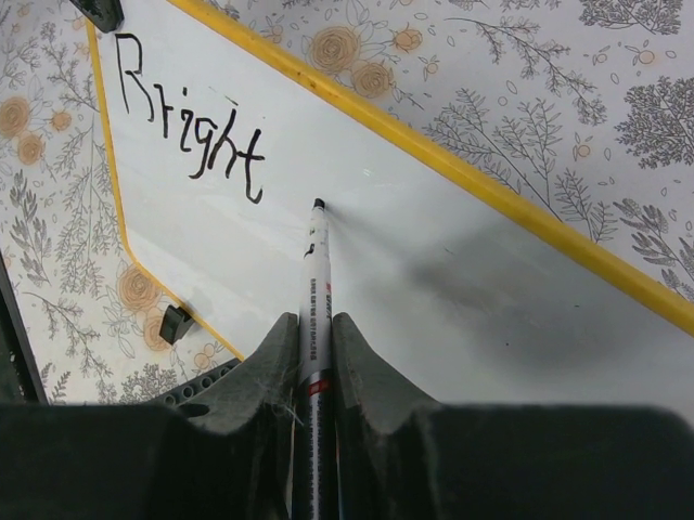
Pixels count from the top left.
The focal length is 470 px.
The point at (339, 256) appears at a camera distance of 0.192 metres.
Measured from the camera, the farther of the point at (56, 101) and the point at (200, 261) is the point at (56, 101).
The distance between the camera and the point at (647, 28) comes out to 0.317 metres.
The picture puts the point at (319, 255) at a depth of 0.154 metres.
